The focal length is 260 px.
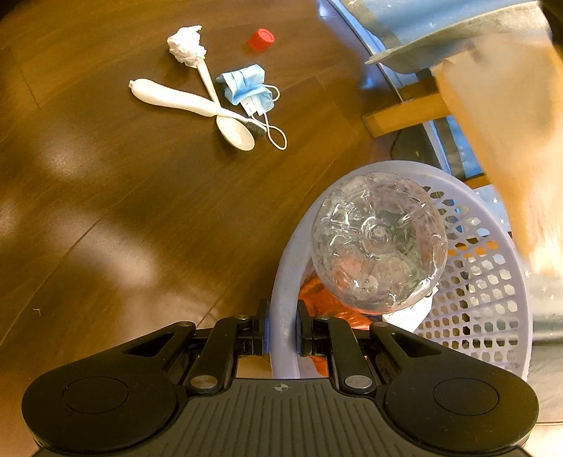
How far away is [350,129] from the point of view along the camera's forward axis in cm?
47.0

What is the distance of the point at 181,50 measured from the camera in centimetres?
23.2

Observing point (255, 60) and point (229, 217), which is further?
point (255, 60)

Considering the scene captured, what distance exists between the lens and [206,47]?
285 millimetres

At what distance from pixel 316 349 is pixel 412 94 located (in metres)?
0.881

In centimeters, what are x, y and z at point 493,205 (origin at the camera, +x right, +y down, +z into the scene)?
(79.5, -13.0, 71.6)

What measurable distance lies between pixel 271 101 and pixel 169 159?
171 millimetres

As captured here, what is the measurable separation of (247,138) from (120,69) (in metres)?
0.183

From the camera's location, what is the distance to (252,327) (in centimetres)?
10.6

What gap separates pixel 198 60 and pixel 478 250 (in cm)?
38.0

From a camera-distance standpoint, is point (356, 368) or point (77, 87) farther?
point (77, 87)

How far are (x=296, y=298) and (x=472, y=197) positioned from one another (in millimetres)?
171

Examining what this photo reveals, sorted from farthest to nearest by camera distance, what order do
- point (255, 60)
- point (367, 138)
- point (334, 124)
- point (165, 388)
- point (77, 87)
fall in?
point (367, 138)
point (334, 124)
point (255, 60)
point (77, 87)
point (165, 388)

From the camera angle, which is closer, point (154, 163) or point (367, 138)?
point (154, 163)

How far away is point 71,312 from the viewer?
0.177 meters

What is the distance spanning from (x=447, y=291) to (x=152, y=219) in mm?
304

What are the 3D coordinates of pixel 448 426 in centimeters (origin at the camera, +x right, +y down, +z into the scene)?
(3.4, 3.7, 3.3)

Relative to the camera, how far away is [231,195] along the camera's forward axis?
0.968ft

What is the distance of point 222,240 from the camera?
284 mm

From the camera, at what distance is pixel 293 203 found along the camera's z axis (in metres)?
0.353

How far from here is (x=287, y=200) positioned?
13.65 inches

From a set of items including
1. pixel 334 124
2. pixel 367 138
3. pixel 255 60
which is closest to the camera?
pixel 255 60

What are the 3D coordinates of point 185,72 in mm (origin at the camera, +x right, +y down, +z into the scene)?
(-116, -213, 266)
